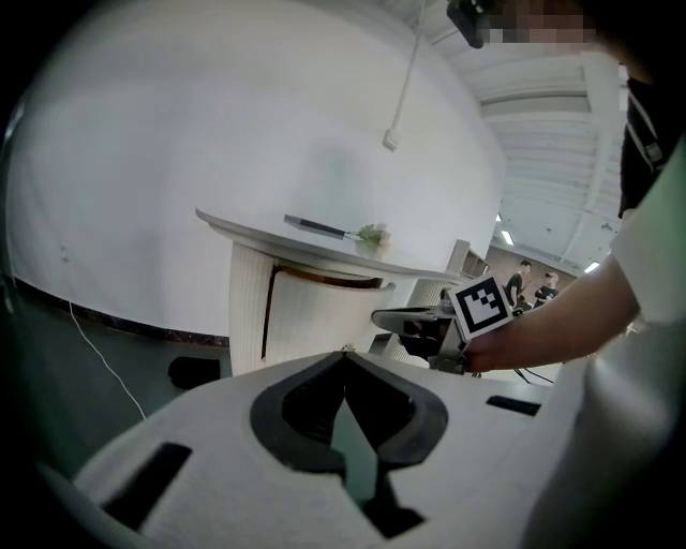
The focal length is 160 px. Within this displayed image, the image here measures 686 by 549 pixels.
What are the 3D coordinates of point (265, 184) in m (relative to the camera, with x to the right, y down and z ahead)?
(-0.329, -0.368, 0.592)

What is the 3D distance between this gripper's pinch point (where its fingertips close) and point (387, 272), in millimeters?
128

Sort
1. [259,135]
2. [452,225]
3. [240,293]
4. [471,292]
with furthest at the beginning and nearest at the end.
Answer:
[452,225] > [259,135] > [240,293] > [471,292]

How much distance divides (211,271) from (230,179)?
0.405m

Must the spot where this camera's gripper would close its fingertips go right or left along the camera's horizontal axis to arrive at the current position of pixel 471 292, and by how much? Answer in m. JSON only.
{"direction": "right", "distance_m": 0.148}

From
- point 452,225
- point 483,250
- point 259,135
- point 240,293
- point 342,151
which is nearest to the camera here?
point 240,293

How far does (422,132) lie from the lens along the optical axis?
31.35 inches

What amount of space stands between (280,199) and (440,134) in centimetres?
121.0

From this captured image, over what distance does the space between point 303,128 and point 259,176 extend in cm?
29.4

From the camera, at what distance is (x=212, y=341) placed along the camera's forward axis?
2.235 ft

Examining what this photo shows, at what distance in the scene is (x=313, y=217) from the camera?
72.9 cm

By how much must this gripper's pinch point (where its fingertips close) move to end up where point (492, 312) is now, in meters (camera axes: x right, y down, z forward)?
(0.167, -0.006, 0.038)

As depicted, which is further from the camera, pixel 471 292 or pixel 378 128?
pixel 378 128

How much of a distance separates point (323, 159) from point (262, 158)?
10.58 inches

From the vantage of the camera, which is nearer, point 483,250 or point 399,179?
point 399,179

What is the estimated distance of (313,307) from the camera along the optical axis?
0.227 meters

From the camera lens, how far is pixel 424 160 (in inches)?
34.55

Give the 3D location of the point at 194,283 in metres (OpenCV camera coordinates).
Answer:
(-0.678, 0.051, 0.581)

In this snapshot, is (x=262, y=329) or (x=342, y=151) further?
(x=342, y=151)

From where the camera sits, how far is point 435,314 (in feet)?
0.670

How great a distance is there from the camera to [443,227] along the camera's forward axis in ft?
3.822

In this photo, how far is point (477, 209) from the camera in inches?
52.75

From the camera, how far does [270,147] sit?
54.4 centimetres

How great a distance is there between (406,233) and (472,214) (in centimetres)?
98.0

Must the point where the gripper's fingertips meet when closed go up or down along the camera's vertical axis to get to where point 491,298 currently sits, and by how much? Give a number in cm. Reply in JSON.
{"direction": "up", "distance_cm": 2.2}

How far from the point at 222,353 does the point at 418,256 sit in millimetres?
1392

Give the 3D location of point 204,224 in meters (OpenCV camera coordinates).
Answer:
(-0.579, -0.199, 0.535)
